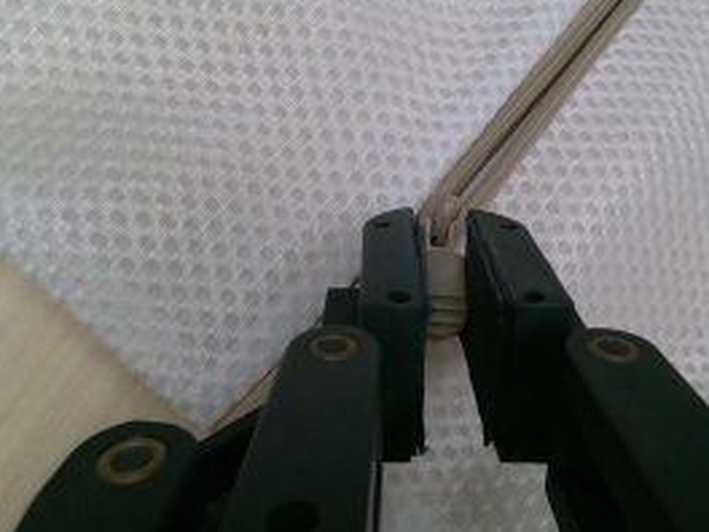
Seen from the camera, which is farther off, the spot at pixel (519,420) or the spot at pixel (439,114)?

The spot at pixel (439,114)

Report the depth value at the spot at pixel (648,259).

129 mm

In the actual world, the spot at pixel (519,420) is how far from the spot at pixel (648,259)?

74 mm

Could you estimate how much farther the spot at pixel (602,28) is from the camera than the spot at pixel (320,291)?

21 mm

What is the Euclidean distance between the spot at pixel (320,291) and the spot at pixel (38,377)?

54 mm

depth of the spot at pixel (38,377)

112 mm

